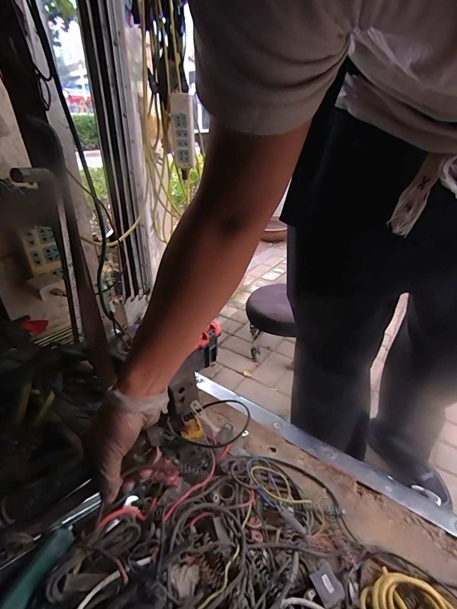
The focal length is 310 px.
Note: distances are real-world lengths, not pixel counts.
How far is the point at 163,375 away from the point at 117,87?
0.706m

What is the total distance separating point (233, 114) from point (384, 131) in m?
0.285

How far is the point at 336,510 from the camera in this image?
1.493ft

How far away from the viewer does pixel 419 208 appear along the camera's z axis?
396 mm

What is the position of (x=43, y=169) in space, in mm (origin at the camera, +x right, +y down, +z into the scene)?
(-148, -108, 246)

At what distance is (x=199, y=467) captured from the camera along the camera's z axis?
1.638 ft

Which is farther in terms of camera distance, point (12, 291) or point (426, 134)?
point (12, 291)

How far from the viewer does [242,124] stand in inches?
8.50

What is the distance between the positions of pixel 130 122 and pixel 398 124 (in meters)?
0.624

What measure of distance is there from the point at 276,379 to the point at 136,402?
2.749ft

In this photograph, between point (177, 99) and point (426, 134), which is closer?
point (426, 134)

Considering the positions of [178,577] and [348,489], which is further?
[348,489]

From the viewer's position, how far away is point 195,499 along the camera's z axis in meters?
0.425

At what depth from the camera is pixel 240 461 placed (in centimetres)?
50.7

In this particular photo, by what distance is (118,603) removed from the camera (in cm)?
32.4

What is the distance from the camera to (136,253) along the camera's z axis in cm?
90.3

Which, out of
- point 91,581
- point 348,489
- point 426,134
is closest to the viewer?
point 91,581

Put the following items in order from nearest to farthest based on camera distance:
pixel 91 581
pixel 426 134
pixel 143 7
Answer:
pixel 91 581, pixel 426 134, pixel 143 7

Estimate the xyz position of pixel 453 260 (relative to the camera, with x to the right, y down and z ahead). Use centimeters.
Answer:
(32.8, -6.5, 44.8)

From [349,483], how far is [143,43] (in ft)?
3.475

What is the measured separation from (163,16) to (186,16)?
0.088 metres

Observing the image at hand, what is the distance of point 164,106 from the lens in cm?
86.6

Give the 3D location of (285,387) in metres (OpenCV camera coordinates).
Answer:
(0.199, 0.290, 1.077)
